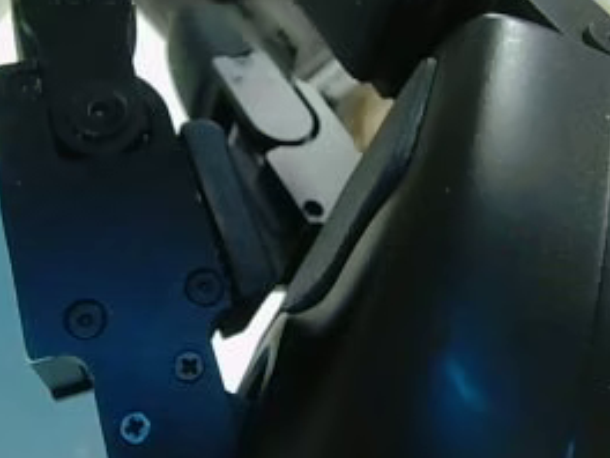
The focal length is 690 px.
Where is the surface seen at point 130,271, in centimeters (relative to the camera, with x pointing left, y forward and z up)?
(1.9, 7.5, -0.5)

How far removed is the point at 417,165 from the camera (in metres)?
0.066

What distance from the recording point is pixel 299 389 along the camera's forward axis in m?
0.064

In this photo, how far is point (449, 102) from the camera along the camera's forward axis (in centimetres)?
6.9

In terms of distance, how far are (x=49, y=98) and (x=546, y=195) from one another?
0.054m

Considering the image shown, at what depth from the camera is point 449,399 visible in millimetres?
55

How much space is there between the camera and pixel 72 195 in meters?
0.075

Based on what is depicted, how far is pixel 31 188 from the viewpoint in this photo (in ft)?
0.245

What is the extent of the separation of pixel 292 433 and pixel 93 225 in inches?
1.25

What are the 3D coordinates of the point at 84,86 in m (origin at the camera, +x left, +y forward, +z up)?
(0.026, 0.079, 0.017)

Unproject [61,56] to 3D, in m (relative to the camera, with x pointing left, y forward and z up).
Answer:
(0.029, 0.080, 0.021)

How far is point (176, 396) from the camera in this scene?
7.2 cm

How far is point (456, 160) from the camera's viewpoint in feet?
0.210

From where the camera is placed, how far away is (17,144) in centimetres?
7.6
